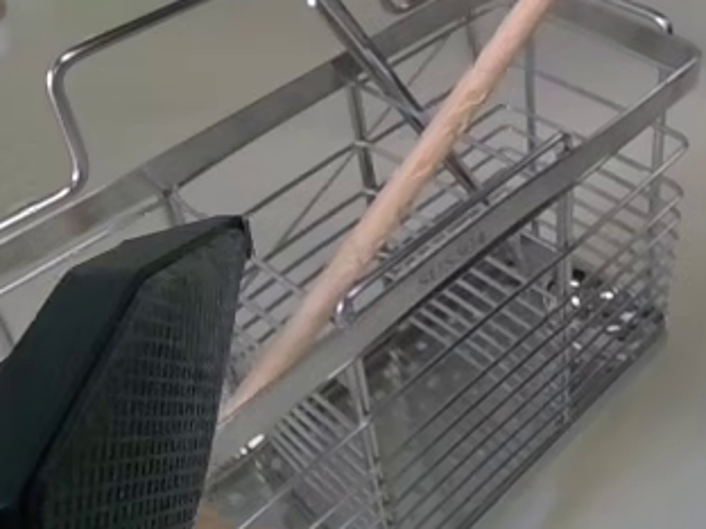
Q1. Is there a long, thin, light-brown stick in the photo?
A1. Yes, there is a long, thin, light-brown stick.

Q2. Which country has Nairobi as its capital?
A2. Kenya

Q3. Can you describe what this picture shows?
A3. A silver wire basket on a pale surface holds a long tan stick, with a dark textured gripper finger at the lower left.

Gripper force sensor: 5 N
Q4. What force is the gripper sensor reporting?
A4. 5 N

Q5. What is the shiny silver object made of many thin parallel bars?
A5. A wire basket

Q6. Give the depth of pixel 164,428 relative to the camera. Report lengths in m. Roughly is fine. Return JSON.
A6. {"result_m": 0.08}

